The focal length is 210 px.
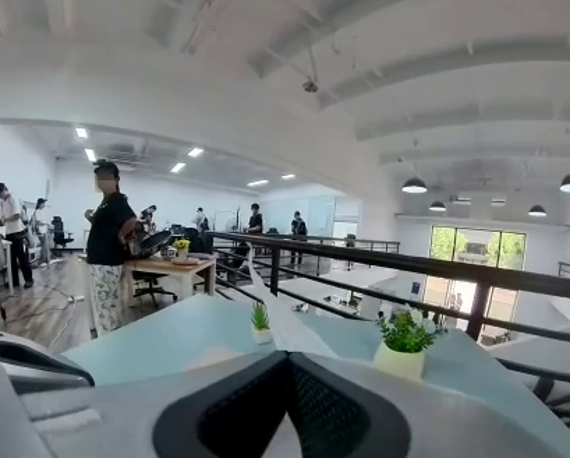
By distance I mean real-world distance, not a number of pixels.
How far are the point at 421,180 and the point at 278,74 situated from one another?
10.712 feet

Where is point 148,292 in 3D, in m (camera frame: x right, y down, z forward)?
(-1.936, 0.856, 2.618)

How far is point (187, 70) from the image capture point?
8.375 feet

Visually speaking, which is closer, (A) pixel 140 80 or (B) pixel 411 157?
(A) pixel 140 80

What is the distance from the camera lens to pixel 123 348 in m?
0.443

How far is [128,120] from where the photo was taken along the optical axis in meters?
2.143

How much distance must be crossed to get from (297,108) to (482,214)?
5557mm

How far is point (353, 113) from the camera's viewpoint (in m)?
4.078

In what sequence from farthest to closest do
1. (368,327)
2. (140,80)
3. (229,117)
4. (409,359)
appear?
1. (229,117)
2. (140,80)
3. (368,327)
4. (409,359)

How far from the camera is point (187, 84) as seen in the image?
8.467 ft

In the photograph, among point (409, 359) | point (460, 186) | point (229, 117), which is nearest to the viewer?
point (409, 359)

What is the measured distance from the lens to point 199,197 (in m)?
6.262

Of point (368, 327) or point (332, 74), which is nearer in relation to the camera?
point (368, 327)

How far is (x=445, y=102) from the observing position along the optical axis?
306.1 centimetres

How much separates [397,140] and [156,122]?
16.111 feet

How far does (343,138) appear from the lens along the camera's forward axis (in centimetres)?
476.7

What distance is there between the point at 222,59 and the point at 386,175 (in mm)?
5399

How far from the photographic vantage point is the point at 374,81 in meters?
3.084

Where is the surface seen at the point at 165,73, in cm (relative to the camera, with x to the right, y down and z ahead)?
(-161.1, -214.0, 236.4)

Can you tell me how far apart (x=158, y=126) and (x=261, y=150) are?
5.217 feet

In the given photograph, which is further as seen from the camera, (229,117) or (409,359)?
(229,117)

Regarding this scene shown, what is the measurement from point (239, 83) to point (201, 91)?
2.254 ft

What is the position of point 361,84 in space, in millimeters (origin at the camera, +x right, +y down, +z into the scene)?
(1282, -2498, 3200)
